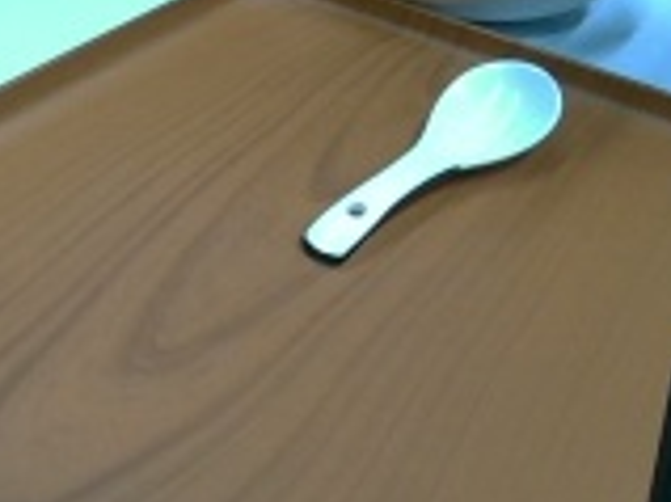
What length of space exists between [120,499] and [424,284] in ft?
0.418

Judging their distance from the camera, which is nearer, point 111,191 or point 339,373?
point 339,373

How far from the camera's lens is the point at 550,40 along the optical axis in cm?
46.2

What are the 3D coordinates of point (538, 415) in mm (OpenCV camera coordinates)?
(56, 47, 263)

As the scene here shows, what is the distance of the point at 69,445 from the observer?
8.82 inches

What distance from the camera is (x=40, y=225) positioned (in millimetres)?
291

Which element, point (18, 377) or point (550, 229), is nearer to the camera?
point (18, 377)

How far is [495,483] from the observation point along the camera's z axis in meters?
0.241

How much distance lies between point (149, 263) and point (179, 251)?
1.2cm

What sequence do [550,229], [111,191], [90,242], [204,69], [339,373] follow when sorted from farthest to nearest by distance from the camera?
[204,69] → [550,229] → [111,191] → [90,242] → [339,373]

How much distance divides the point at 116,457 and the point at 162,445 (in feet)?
0.041

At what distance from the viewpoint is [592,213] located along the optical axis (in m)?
0.349

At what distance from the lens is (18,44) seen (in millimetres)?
388

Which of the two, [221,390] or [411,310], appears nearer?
[221,390]

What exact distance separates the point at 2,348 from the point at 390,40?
25.4 centimetres

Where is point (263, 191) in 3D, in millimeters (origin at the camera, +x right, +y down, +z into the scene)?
(-26, -20, 326)

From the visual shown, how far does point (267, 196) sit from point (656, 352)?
0.443 ft

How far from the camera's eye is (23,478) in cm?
21.4

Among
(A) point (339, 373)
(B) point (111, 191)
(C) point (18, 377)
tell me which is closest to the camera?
(C) point (18, 377)

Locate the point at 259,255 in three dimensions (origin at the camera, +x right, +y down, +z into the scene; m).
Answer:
(-0.025, 0.002, 0.298)

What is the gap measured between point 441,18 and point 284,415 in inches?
9.88

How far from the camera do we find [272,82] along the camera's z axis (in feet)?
1.273

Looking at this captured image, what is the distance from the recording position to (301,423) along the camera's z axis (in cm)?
24.5
